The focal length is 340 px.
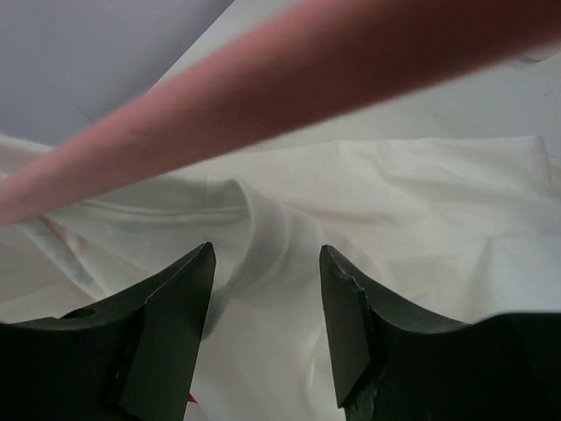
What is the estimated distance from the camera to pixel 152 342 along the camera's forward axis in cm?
8.4

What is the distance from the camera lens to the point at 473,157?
0.302 meters

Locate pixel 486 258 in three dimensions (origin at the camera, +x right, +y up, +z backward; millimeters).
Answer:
(163, -34, -270)

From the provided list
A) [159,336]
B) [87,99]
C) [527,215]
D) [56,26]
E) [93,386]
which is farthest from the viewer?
[87,99]

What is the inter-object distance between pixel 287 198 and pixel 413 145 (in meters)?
0.133

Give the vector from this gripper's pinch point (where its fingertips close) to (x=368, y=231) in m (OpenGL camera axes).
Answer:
(0.088, 0.001, -0.171)

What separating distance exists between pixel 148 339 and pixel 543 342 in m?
0.076

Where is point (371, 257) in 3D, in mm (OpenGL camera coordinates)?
(82, -38, -310)

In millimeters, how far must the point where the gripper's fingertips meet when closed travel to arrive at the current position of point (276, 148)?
262

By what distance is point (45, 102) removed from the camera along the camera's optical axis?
0.548 meters

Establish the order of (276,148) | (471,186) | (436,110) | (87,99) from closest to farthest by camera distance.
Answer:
(471,186) < (436,110) < (276,148) < (87,99)

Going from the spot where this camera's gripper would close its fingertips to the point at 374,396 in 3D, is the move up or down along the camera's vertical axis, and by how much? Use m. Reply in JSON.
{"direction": "down", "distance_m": 0.021}

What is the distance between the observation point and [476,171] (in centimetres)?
29.7

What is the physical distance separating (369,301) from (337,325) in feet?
0.109

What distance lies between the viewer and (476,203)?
0.288m

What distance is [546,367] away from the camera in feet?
0.102

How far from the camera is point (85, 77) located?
559mm

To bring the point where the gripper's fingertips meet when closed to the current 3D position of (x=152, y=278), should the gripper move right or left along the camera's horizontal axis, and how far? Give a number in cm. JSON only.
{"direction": "left", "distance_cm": 3.3}

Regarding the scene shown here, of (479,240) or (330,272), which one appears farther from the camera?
(479,240)

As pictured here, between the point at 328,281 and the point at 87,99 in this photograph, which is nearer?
the point at 328,281

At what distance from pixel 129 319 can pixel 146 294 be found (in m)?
0.019

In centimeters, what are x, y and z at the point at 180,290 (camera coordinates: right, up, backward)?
(-3.1, -2.3, -10.5)

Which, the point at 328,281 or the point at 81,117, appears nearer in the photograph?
the point at 328,281

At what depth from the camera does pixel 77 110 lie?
58.4 centimetres

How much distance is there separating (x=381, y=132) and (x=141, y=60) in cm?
45.5

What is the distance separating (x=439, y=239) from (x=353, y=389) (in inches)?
9.19

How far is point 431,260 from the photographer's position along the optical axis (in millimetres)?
288
